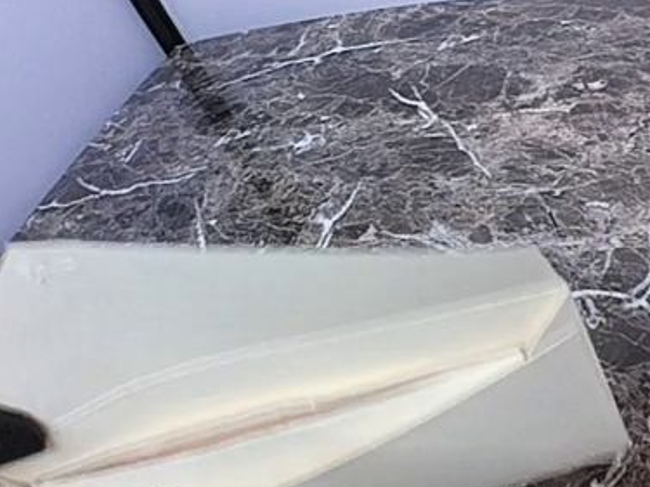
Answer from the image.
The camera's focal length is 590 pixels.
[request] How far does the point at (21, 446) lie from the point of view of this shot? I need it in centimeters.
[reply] about 17.4 cm
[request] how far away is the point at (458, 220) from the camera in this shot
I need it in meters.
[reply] about 0.402 m
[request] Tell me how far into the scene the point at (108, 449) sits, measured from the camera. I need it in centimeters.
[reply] about 17.6 cm
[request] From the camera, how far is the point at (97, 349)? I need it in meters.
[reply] about 0.167 m
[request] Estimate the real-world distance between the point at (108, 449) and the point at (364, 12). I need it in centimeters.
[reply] about 62.6 cm
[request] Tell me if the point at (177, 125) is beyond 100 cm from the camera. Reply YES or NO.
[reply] NO
